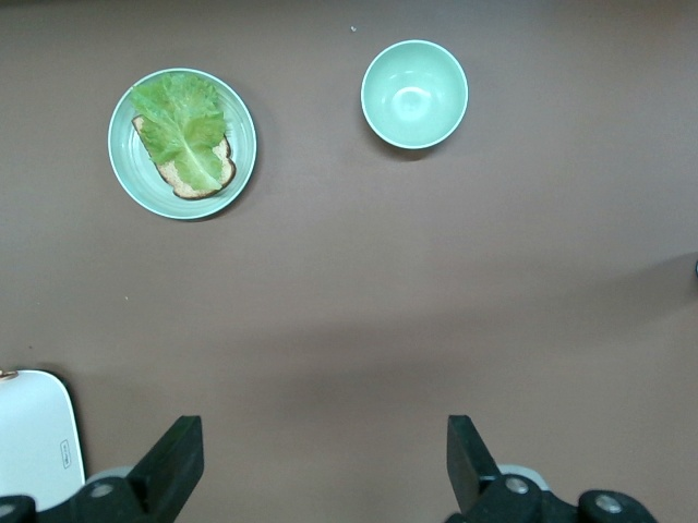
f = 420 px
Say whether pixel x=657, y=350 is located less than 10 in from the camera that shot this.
No

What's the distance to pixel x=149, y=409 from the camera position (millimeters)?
About 620 mm

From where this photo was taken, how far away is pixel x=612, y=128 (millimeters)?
About 590 mm

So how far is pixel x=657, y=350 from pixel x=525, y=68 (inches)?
About 17.8 in

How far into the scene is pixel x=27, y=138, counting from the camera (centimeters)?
About 58.5 cm

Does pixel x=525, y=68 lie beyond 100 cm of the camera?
No

